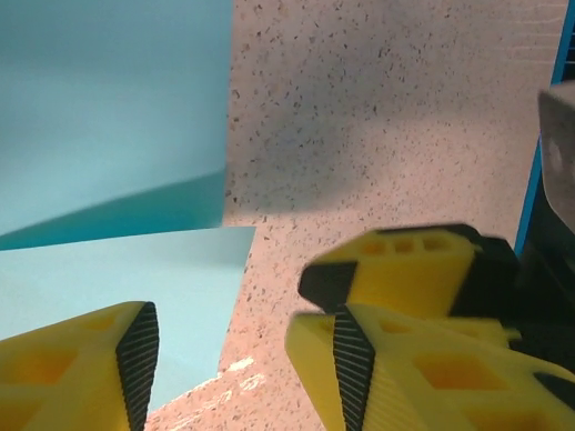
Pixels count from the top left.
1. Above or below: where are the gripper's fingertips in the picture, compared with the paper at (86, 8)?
Below.
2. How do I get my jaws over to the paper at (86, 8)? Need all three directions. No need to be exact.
Left: 5 centimeters, up: 6 centimeters, forward: 7 centimeters.
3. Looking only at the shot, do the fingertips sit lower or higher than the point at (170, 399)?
Higher.
